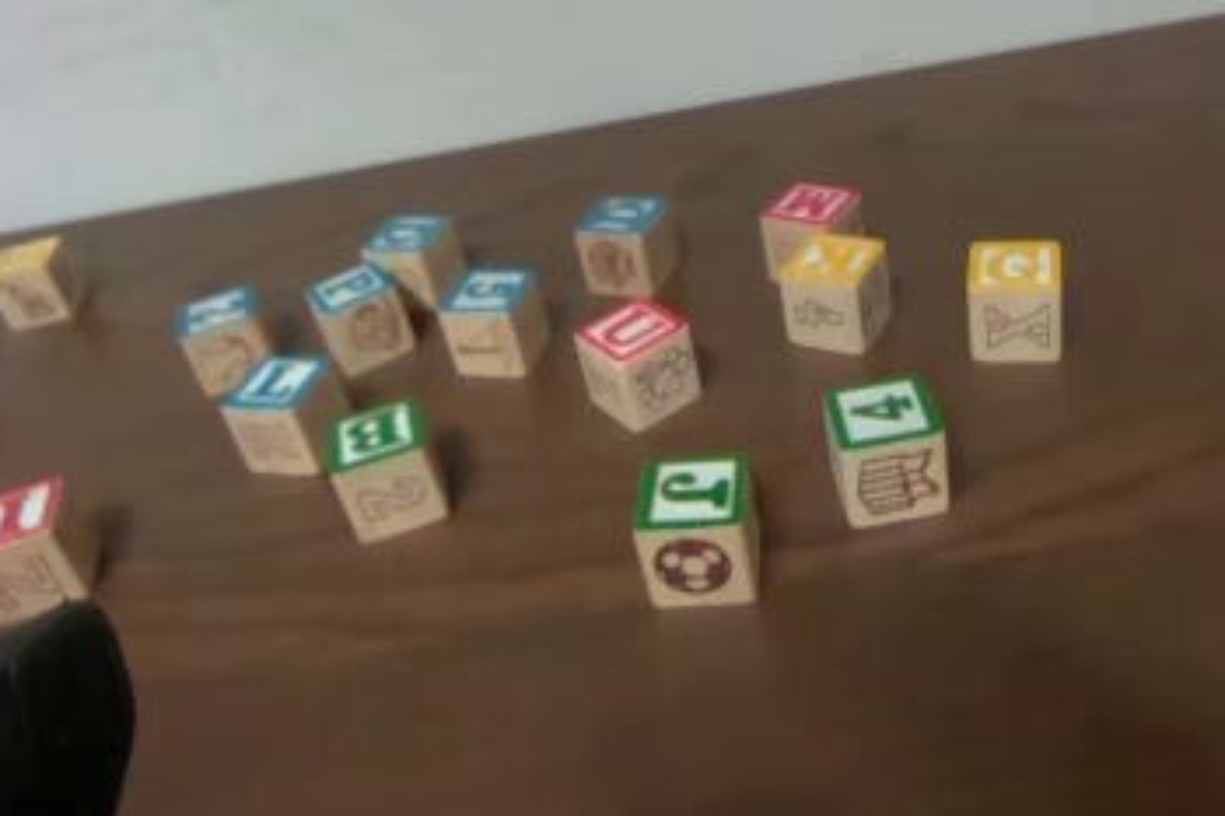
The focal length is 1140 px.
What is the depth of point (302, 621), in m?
0.342
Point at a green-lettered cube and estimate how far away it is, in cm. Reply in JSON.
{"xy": [698, 534], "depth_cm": 30.7}
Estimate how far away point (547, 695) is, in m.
0.303
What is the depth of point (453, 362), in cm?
44.9
